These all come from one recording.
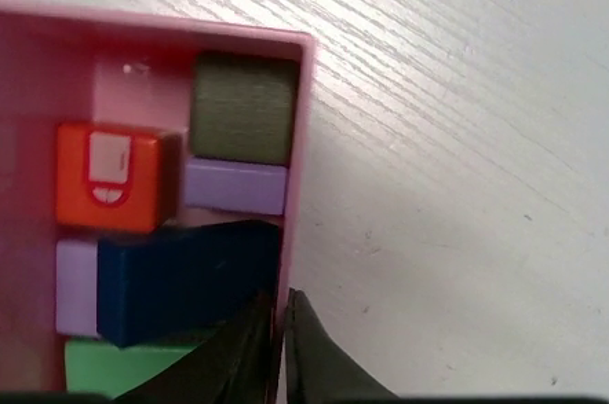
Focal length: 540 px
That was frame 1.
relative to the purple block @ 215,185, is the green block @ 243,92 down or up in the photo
up
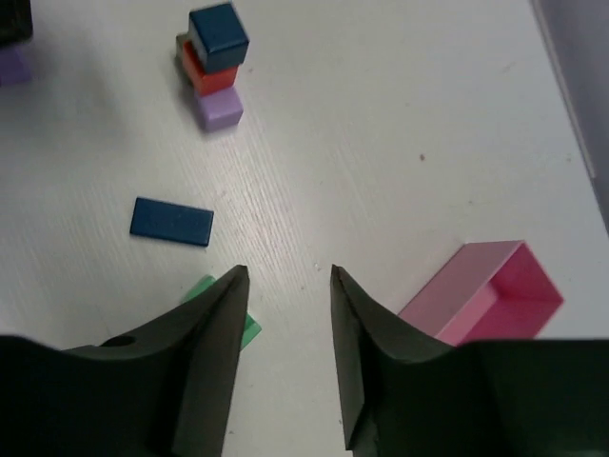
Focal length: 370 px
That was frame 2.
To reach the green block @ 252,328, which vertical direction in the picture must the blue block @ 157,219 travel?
down
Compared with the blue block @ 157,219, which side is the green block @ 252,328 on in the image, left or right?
right
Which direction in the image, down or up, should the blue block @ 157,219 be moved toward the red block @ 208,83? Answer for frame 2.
up
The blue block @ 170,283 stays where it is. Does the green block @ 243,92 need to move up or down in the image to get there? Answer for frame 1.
down
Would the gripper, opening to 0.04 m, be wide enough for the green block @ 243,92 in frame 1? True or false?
true
